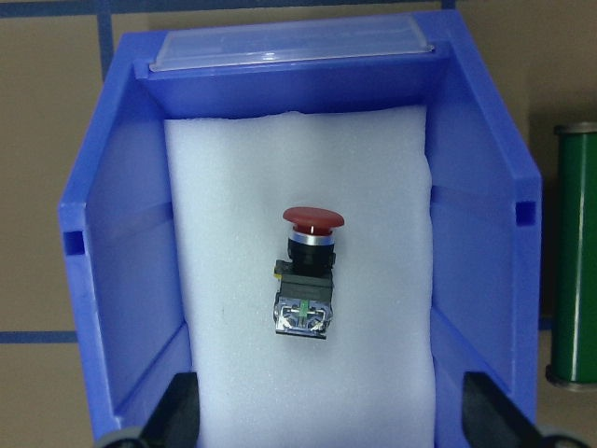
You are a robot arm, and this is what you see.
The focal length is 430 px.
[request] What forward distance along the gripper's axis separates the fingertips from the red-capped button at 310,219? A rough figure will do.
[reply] ~4 inches
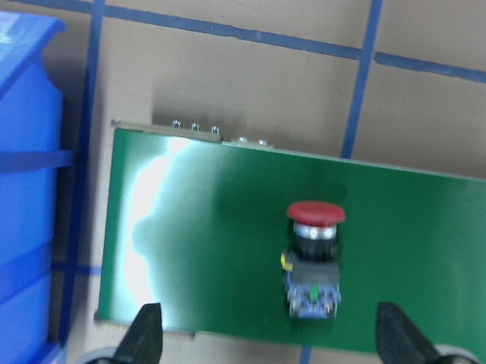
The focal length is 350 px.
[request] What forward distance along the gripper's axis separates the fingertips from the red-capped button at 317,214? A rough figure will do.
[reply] ~4 inches
